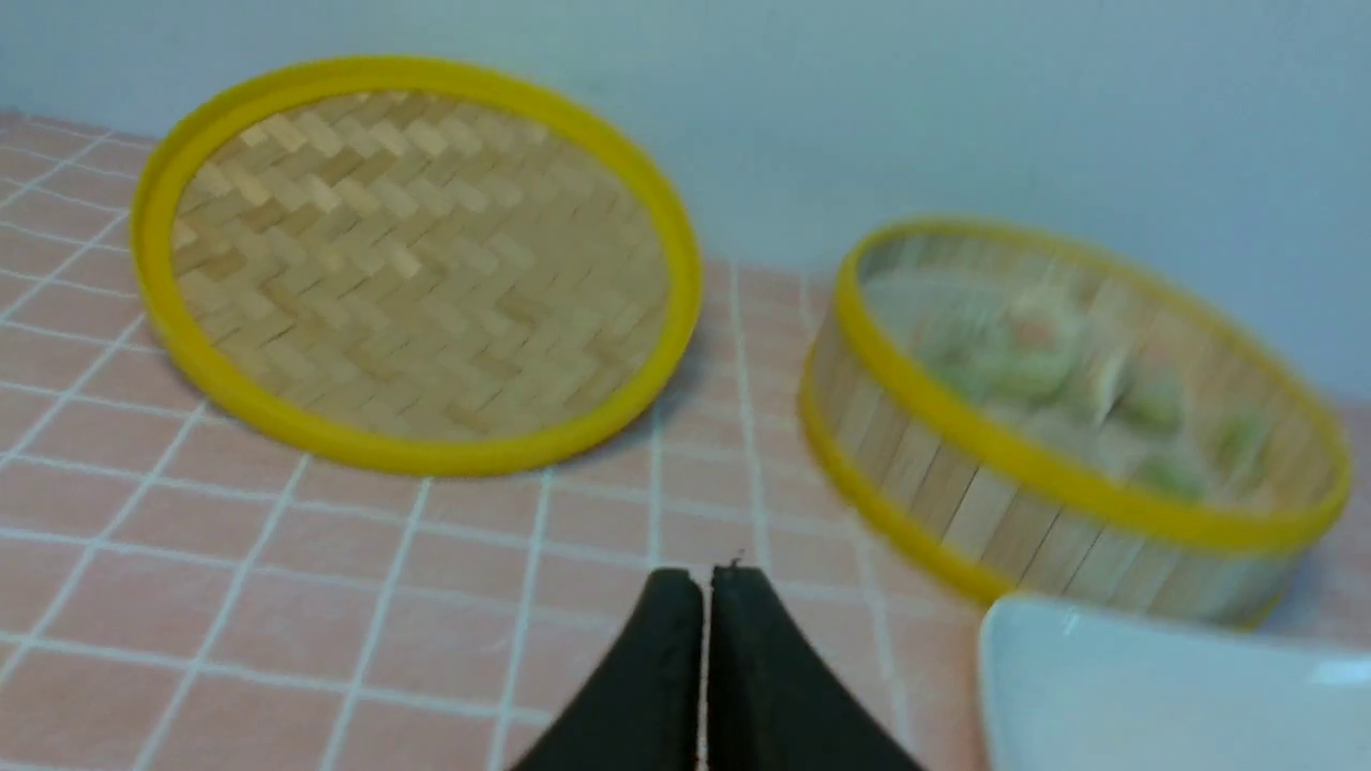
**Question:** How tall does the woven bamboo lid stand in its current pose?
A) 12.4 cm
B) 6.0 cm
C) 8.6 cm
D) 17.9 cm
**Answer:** C

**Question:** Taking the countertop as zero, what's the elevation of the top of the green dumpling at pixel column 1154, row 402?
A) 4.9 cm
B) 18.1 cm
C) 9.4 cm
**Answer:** A

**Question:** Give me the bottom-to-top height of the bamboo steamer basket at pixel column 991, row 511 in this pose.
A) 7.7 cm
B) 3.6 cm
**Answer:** A

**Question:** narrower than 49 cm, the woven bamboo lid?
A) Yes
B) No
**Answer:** A

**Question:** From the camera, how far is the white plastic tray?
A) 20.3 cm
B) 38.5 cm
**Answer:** B

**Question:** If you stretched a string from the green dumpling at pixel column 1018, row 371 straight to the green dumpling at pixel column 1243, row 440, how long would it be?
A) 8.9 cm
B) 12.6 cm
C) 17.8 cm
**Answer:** B

